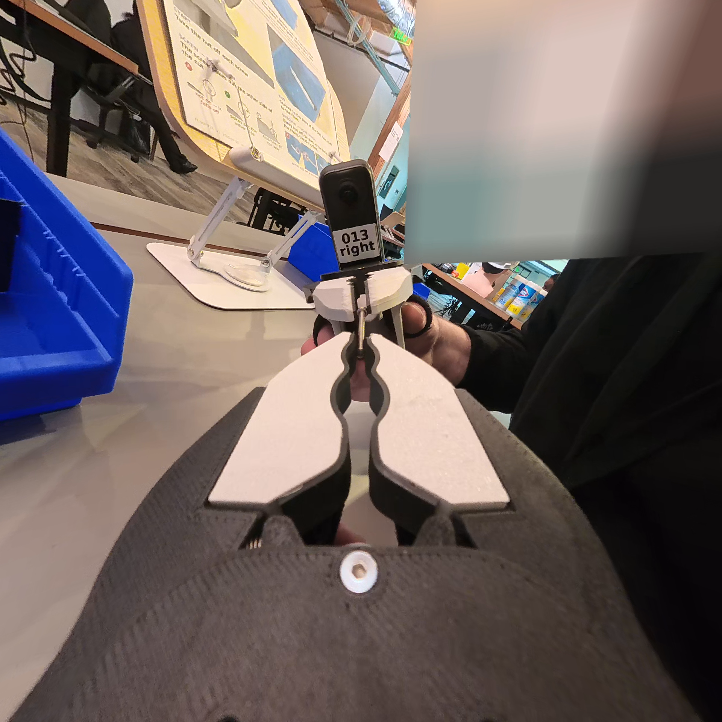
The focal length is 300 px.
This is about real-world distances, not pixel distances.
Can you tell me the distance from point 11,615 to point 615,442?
13.00 inches

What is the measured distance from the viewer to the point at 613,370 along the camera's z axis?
229 mm

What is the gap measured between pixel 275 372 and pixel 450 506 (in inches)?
11.70

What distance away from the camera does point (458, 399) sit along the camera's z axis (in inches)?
3.56

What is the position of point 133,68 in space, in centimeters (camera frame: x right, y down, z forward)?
(-90.4, -116.2, 120.4)

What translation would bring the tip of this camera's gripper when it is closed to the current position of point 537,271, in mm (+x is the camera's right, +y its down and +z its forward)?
(1163, -579, 1857)

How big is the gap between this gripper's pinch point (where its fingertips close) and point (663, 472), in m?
0.197

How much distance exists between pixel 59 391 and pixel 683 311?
1.203 feet

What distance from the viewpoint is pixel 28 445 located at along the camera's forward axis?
0.554 ft

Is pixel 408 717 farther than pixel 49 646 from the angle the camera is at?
No

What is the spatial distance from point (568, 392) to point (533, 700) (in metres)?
0.274

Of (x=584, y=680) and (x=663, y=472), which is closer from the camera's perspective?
(x=584, y=680)

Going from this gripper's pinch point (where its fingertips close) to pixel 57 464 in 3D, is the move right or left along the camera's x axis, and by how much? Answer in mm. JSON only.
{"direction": "left", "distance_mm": 168}

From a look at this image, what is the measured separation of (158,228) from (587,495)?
0.643 m

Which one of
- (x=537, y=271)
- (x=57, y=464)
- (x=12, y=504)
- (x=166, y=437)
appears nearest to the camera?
(x=12, y=504)

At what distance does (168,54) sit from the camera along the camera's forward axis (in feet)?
0.884

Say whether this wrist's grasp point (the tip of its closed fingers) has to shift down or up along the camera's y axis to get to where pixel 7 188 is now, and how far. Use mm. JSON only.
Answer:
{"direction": "up", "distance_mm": 119}

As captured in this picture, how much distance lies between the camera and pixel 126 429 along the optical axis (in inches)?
7.97

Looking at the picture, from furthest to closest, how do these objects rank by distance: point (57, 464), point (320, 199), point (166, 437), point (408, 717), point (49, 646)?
point (320, 199) > point (166, 437) > point (57, 464) > point (49, 646) > point (408, 717)

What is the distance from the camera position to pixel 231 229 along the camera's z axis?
0.679m

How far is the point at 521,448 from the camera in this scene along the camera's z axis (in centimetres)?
7.5

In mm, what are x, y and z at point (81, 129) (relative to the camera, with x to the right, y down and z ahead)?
(-2902, -2406, 3149)

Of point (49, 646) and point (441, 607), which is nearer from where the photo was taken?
point (441, 607)

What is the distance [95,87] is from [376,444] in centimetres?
450.3

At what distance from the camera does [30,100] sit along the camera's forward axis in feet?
9.681

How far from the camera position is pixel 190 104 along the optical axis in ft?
0.923

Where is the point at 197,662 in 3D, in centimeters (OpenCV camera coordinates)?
(-2.2, 4.0, 4.0)
